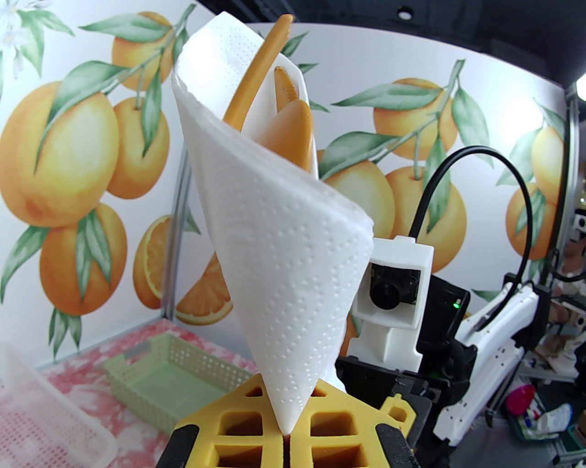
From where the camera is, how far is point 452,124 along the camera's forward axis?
605 millimetres

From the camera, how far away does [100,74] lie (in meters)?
0.48

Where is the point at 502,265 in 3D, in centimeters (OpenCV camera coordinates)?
(51.5, 7.1, 58.9)

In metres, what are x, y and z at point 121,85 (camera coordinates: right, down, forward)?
(-0.361, -0.330, 0.545)

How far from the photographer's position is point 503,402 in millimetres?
581

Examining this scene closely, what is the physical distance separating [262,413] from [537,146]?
81.6 centimetres

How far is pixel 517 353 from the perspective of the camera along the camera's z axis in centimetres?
33.5

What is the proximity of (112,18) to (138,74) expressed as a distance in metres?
0.17

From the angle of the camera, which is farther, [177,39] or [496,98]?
[177,39]

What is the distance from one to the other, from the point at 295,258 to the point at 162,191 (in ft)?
2.70

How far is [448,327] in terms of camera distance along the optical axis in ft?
0.73

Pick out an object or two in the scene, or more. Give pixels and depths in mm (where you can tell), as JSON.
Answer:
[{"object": "napkin", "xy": [283, 256], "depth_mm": 51}, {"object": "thin handle", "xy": [257, 77], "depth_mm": 69}, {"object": "spoon bowl", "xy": [295, 132]}]

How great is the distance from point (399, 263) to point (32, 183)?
23.70 inches

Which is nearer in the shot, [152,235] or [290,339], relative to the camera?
[290,339]

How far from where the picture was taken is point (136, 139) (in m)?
0.65

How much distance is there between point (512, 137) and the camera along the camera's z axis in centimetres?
55.0

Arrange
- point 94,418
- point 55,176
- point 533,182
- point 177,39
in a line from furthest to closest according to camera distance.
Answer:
point 177,39 → point 533,182 → point 55,176 → point 94,418

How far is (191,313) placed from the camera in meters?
0.90
